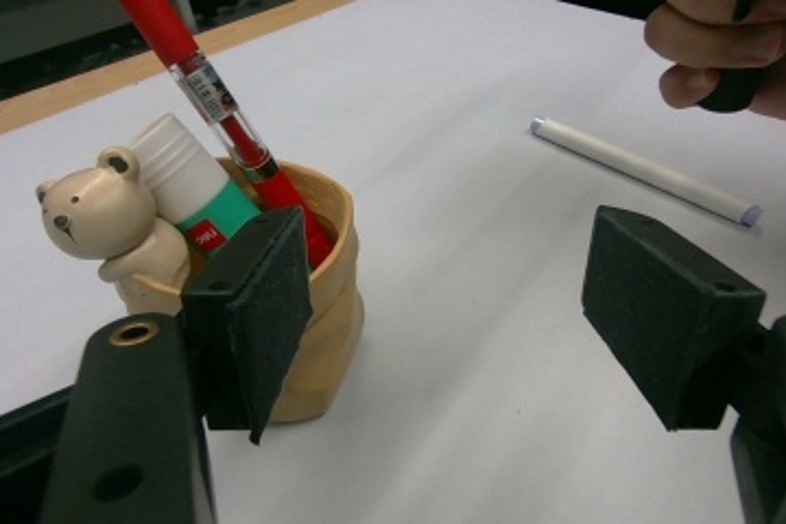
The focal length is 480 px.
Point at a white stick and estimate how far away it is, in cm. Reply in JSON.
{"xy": [712, 199], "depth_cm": 26.7}
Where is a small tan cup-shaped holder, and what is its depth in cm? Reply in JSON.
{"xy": [313, 380], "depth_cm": 16.5}
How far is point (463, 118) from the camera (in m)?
0.343
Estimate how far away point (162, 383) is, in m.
0.061
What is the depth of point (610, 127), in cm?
33.6
